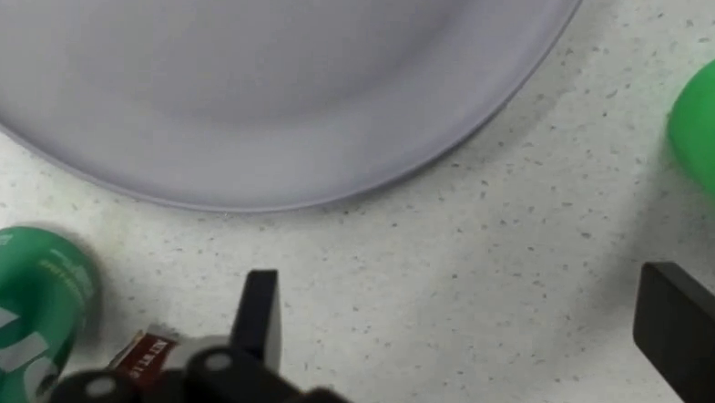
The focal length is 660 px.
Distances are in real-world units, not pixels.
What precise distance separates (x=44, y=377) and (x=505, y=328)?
20.8 cm

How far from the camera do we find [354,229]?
0.298 meters

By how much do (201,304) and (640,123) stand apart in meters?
0.210

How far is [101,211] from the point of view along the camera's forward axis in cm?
28.4

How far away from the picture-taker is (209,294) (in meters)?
0.307

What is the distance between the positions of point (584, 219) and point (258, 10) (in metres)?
0.170

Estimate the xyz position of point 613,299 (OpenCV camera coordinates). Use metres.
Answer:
(0.124, 0.048, 0.326)

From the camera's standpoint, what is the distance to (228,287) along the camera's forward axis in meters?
0.306

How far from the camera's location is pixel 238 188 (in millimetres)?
273

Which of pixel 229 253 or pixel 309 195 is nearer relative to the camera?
pixel 309 195

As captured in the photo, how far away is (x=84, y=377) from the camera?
4.17 inches

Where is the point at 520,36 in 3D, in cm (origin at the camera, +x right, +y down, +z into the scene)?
(6.1, -6.2, 25.4)

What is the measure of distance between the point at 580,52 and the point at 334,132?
10.3 centimetres

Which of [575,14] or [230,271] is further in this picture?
[230,271]

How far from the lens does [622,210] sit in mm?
304

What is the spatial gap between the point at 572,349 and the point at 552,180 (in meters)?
0.097

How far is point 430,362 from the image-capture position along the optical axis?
33.5 cm

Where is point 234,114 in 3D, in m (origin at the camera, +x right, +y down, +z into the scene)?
(-0.049, -0.035, 0.265)

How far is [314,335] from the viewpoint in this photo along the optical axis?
322 mm

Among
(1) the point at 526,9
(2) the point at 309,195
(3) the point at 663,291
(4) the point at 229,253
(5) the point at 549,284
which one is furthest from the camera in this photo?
(5) the point at 549,284

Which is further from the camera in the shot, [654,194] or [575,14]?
[654,194]

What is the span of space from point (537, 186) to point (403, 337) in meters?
0.098

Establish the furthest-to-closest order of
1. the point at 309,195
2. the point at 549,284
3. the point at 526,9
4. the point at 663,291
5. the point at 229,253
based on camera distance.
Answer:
the point at 549,284 > the point at 229,253 > the point at 309,195 > the point at 526,9 > the point at 663,291
